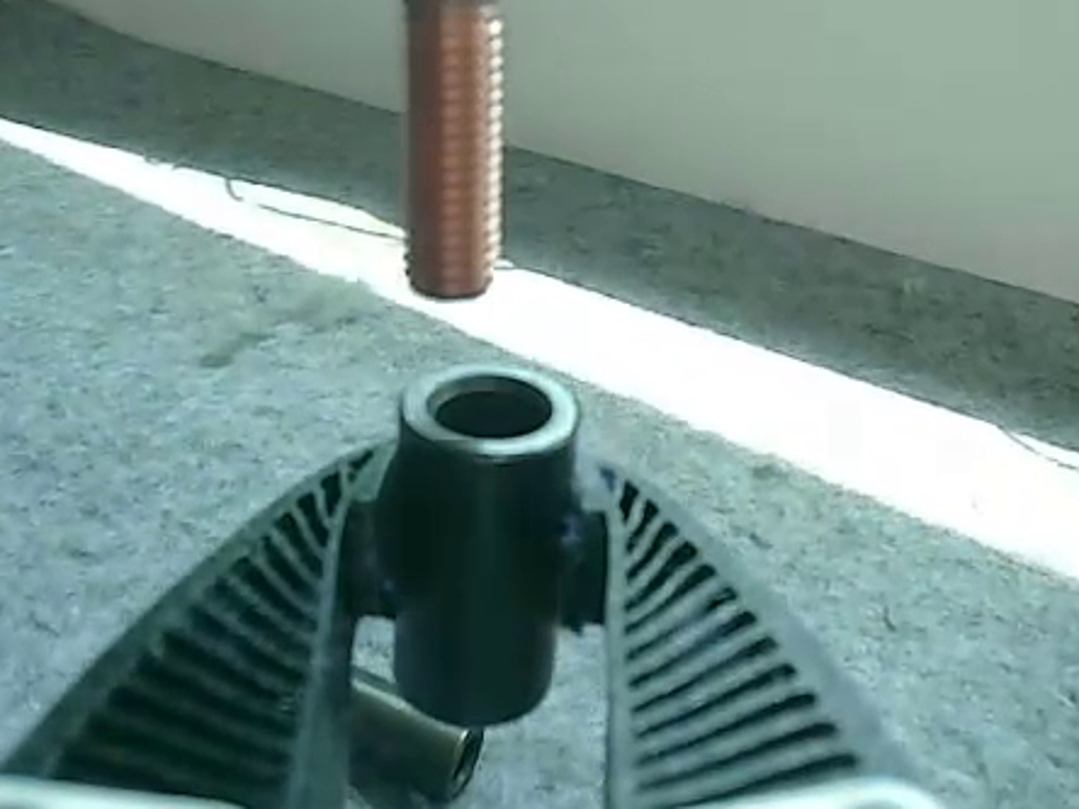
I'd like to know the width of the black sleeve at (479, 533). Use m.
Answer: About 0.021 m across.
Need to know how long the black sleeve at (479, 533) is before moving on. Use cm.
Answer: 3.8 cm, roughly.
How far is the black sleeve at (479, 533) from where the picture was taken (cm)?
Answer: It's roughly 10.8 cm from the lens.
